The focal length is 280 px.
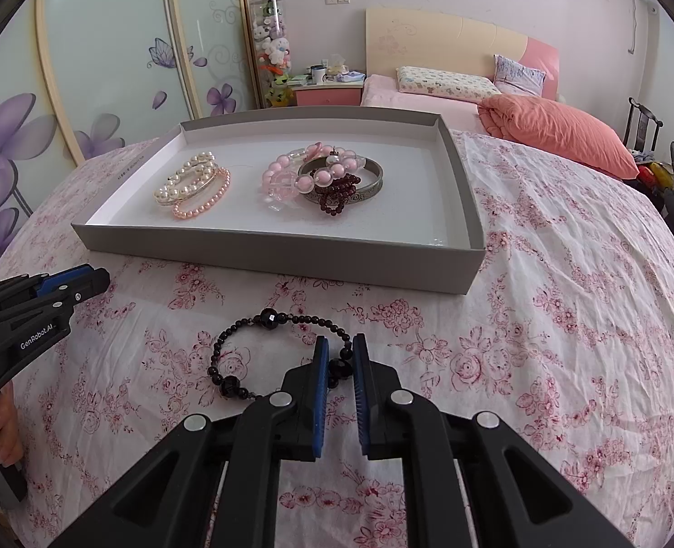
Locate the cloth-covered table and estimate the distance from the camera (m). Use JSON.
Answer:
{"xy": [568, 298], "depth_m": 0.135}

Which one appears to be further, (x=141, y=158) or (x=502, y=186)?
(x=141, y=158)

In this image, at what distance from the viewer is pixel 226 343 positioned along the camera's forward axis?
5.24 inches

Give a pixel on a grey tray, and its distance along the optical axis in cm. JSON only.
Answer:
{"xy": [269, 252], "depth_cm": 14.2}

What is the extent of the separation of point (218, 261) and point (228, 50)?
6.598 feet

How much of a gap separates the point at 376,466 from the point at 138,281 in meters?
0.19

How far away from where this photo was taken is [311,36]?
4.853 ft

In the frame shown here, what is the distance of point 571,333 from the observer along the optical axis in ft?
0.39

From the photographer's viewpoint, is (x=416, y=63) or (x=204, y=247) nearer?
(x=204, y=247)

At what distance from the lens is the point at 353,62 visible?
1602 mm

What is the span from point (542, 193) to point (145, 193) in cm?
40.3

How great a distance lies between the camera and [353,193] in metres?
0.18

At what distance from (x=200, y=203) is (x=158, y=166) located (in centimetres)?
13.9

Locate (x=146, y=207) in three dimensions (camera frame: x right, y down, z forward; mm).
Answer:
(-185, -64, 221)

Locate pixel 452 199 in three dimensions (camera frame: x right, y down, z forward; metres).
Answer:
(0.082, -0.053, 0.183)

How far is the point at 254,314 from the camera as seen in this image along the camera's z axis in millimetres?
144

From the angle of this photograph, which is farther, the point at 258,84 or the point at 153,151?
the point at 258,84

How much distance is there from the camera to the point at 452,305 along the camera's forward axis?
140 millimetres

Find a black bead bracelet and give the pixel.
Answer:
[269,318]

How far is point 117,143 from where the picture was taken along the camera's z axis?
0.80 m
